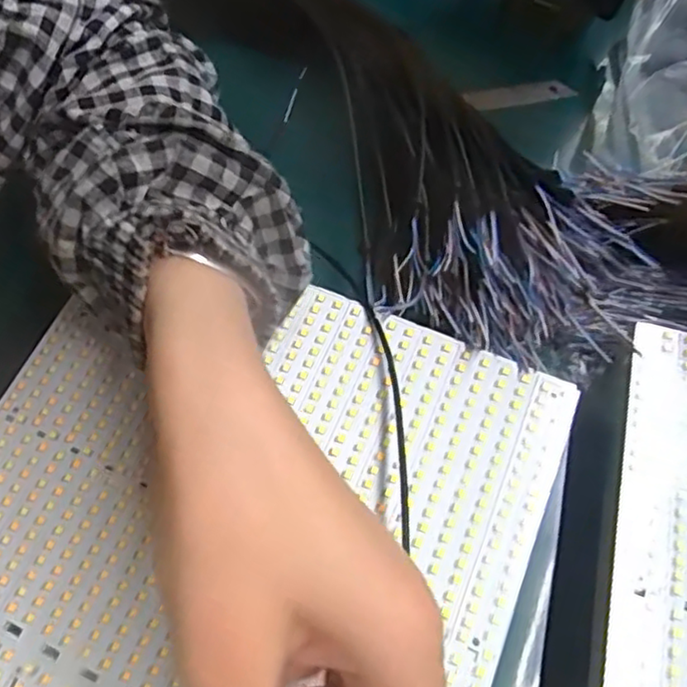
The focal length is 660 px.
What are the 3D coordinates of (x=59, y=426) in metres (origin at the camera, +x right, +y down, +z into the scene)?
(-0.130, 0.037, 0.286)

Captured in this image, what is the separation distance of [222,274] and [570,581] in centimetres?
20.8

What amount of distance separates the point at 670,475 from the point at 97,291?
243 mm

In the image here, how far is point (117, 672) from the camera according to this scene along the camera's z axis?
246 mm

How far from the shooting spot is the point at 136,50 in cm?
26.9

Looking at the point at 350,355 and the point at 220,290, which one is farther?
the point at 350,355

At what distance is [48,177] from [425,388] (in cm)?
18.3

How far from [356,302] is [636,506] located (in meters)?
0.144

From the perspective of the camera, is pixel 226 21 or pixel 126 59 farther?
pixel 226 21

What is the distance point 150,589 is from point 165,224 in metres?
0.150

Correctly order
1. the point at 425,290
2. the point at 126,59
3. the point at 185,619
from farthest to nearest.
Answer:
the point at 425,290 → the point at 126,59 → the point at 185,619

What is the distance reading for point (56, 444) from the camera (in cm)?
28.2

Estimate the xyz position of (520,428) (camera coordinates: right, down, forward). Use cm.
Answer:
(7.4, 3.6, 29.7)

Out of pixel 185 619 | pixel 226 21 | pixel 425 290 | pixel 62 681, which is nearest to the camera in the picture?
pixel 185 619

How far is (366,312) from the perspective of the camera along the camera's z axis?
314 millimetres

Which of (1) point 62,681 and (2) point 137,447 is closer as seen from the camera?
(1) point 62,681

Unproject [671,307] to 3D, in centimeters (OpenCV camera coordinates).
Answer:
(15.7, -1.9, 34.2)

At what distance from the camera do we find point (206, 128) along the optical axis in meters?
0.243

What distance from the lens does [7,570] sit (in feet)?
0.849

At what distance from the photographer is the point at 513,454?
292 mm

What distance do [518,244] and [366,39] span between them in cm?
17.9

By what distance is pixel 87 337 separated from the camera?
305 millimetres

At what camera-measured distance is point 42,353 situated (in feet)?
0.984
